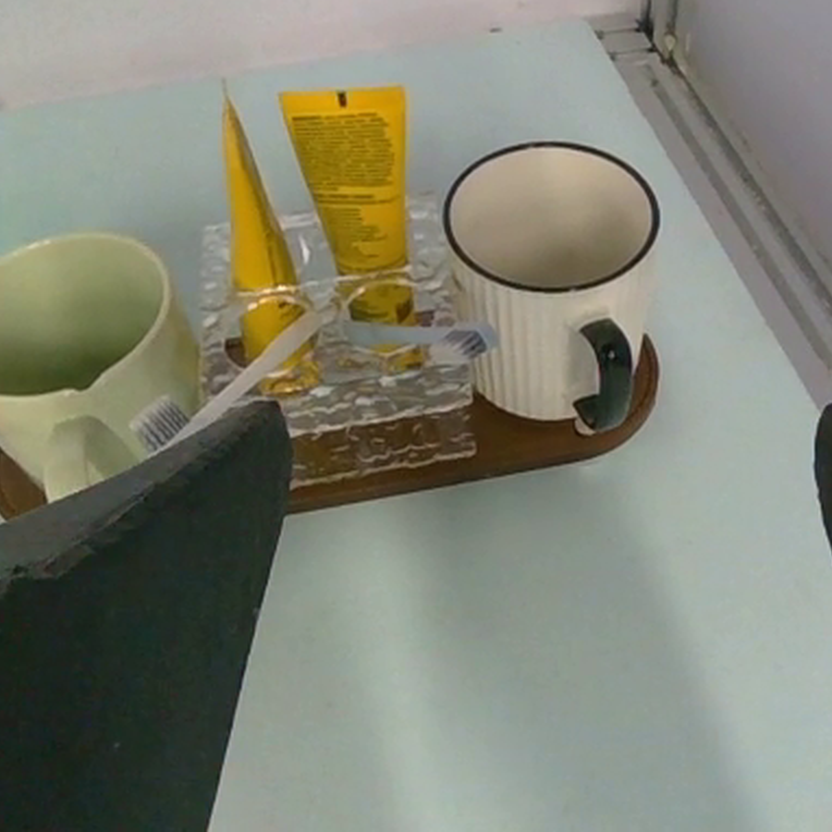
true width of the white mug seen at (x=547, y=210): 79 millimetres
the brown tray seen at (x=521, y=445) → the cream mug seen at (x=66, y=347) length: 203 millimetres
lens-to-cream mug seen at (x=66, y=347) distance: 404 millimetres
